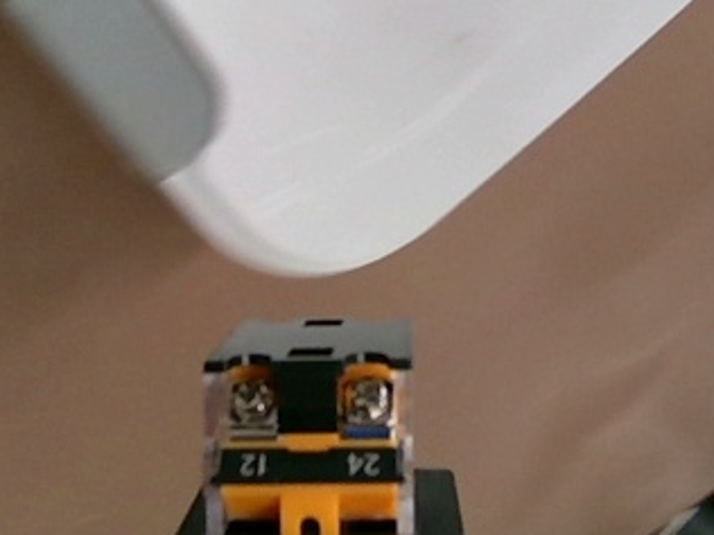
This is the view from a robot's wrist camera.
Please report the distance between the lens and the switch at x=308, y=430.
0.125 m.
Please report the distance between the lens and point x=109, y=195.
0.412 m.
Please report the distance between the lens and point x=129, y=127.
0.243 m.
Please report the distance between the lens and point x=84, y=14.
0.225 m.
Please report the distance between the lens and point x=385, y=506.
0.126 m.
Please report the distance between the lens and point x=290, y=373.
0.125 m.
